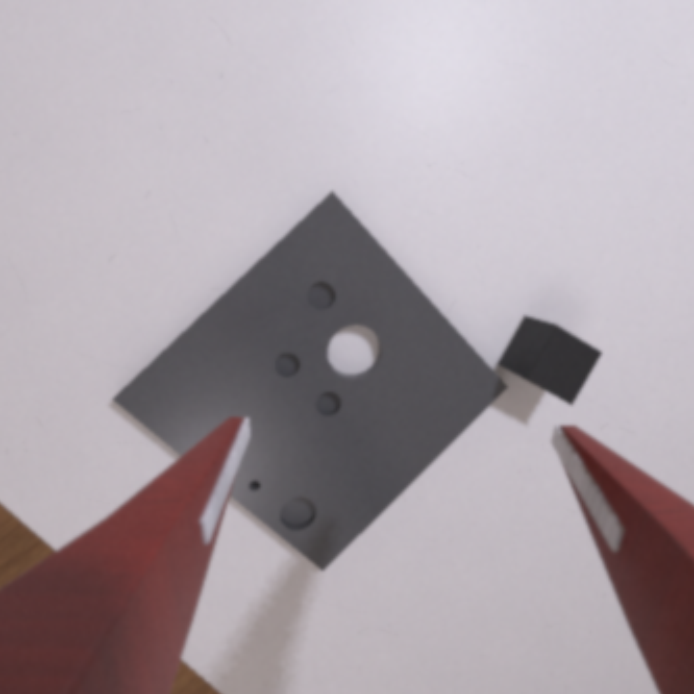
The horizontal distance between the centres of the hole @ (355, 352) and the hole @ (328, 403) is 0.03 metres.
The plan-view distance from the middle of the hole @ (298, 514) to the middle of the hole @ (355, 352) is 0.09 metres.
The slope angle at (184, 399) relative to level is 0°.
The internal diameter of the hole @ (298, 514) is 0.02 metres.
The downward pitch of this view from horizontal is 75°.
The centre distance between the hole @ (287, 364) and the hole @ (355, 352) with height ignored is 0.03 metres.
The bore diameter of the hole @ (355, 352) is 0.03 metres.
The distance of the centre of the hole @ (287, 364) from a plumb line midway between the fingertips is 0.03 metres.
